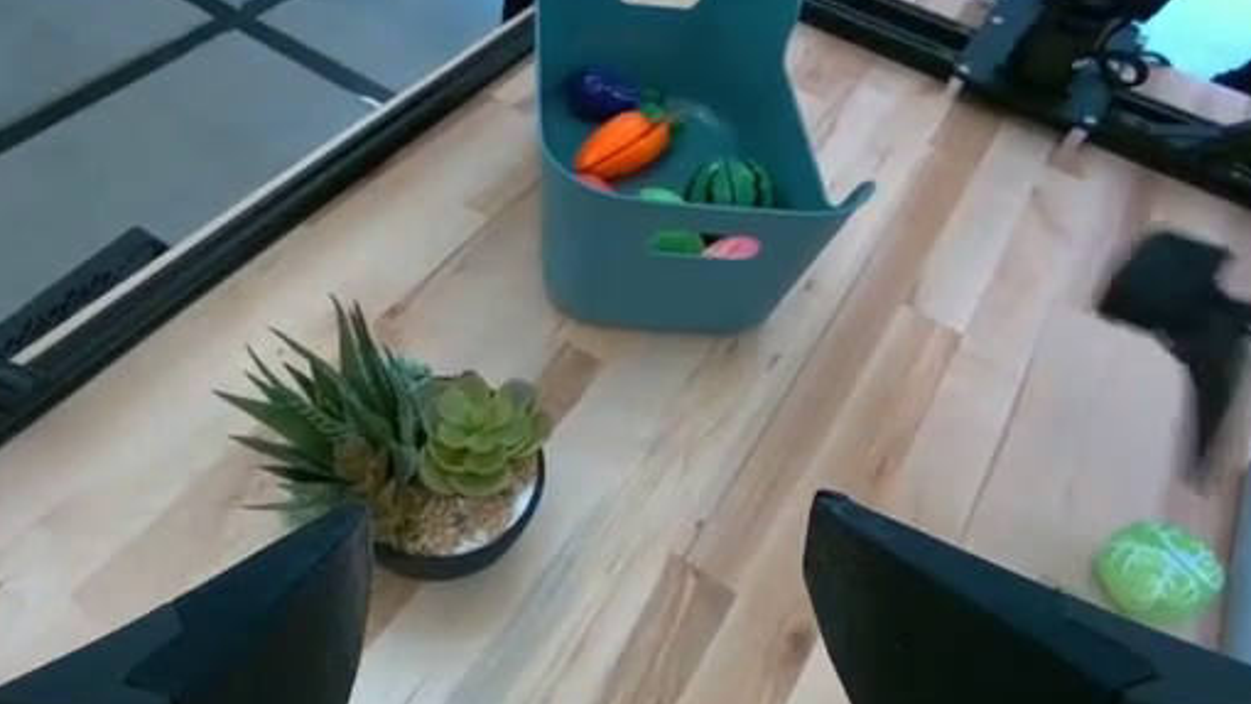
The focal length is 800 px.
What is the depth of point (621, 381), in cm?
48.5
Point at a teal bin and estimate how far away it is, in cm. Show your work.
Pixel: (702, 52)
Opposite edges: (543, 139), (808, 139)
Apparent span = 808 - 543 = 265 px
Real span ≈ 19.2 cm
Distance from the camera = focal length × real span / apparent span = 800 × 19.2 / 265 = 58.0 cm
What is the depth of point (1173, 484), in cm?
47.7
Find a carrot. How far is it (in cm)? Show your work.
Pixel: (631, 141)
Opposite edges: (611, 118), (637, 170)
Apparent span = √((637 - 611)² + (170 - 118)²) = 58 px
Real span ≈ 4.4 cm
Distance from the camera = focal length × real span / apparent span = 800 × 4.4 / 58 = 60.7 cm
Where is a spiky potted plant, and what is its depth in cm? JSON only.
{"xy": [408, 440], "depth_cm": 34.7}
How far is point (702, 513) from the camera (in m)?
0.44
